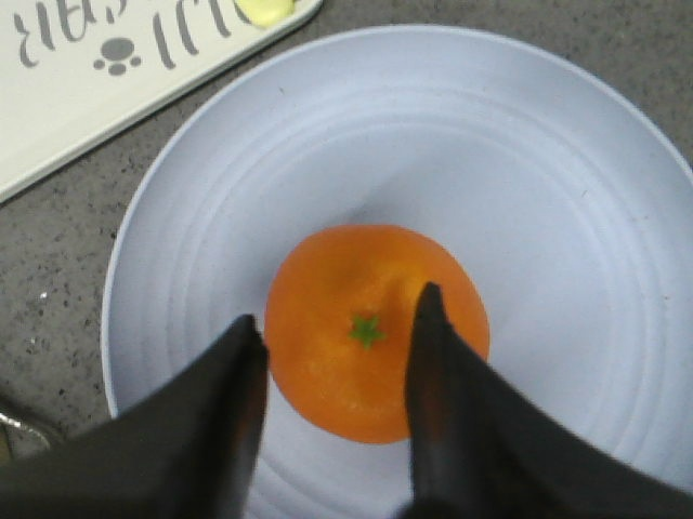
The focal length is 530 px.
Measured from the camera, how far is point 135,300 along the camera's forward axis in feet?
0.640

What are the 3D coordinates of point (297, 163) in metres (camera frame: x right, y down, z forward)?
(-0.021, -0.031, 0.226)

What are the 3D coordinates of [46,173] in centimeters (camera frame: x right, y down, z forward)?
(-12.5, -2.6, 22.3)

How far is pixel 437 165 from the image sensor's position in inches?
8.96

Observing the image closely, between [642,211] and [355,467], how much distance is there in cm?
15.0

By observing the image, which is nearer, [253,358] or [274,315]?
[253,358]

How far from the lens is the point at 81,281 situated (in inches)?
8.67

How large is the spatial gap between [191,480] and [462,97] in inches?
7.55

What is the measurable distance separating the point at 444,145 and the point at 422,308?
0.395 ft

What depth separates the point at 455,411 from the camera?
9.3cm

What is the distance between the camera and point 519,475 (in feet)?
0.223

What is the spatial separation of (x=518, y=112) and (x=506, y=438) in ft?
0.576

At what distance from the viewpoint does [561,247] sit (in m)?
0.221

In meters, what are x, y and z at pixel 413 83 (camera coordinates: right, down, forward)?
(0.028, -0.064, 0.224)

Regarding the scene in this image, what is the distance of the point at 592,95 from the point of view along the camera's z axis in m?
0.208

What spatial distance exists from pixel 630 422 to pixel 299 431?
12.6 centimetres

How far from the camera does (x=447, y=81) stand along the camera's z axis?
223mm

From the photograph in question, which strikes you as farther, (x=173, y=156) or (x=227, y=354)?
(x=173, y=156)

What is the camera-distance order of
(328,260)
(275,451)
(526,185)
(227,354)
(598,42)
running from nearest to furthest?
(227,354) → (328,260) → (275,451) → (526,185) → (598,42)

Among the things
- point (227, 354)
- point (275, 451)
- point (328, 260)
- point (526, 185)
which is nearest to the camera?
point (227, 354)

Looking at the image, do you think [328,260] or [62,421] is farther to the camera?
[62,421]

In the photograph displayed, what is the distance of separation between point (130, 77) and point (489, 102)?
158 mm

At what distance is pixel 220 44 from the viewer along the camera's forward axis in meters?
0.241
